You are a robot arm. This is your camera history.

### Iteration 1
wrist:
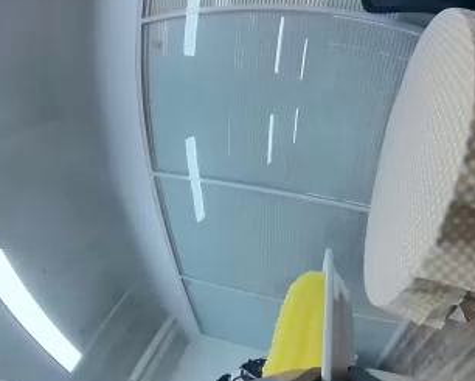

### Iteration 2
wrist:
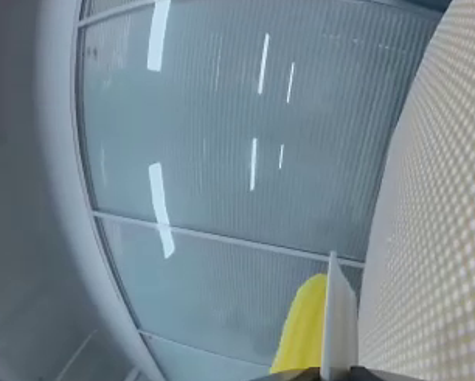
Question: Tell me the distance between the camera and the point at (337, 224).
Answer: 0.93 meters

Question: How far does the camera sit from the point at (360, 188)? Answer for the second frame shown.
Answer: 0.85 meters

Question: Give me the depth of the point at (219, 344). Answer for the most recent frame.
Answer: 1.52 meters

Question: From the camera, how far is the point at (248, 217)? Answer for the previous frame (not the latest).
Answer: 1.74 meters

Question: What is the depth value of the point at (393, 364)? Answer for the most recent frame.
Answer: 0.25 meters

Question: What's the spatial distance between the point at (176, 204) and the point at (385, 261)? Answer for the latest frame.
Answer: 1.02 meters

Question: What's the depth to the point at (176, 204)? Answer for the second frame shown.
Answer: 1.24 meters

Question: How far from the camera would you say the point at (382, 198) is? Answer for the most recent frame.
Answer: 0.64 meters

